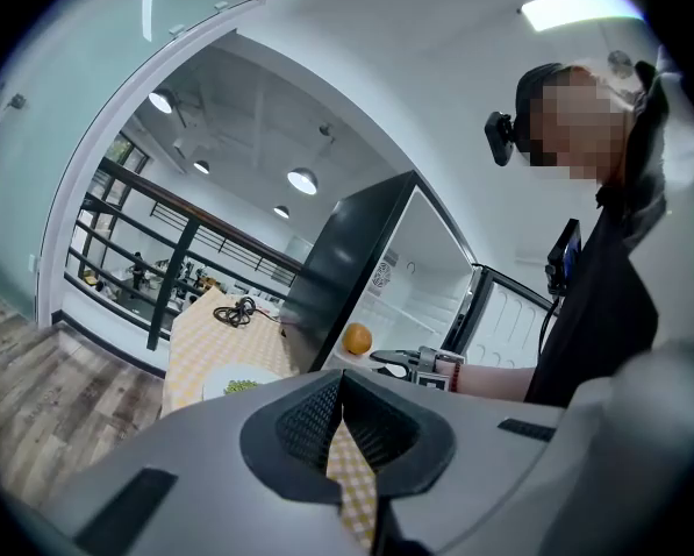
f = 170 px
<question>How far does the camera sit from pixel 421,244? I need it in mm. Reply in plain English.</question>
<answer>The distance from the camera to pixel 421,244 is 529mm.</answer>
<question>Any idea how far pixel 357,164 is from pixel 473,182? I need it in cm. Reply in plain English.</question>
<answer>As the crow flies, pixel 357,164 to pixel 473,182 is 194.6cm.</answer>
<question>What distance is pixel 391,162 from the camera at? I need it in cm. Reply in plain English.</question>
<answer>From where the picture was taken, pixel 391,162 is about 137.0cm away.</answer>
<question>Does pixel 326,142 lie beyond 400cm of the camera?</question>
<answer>Nope</answer>
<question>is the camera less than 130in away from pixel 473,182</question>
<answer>Yep</answer>
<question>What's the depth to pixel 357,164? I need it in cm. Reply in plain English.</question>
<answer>Pixel 357,164 lies at roughly 285.9cm from the camera.</answer>
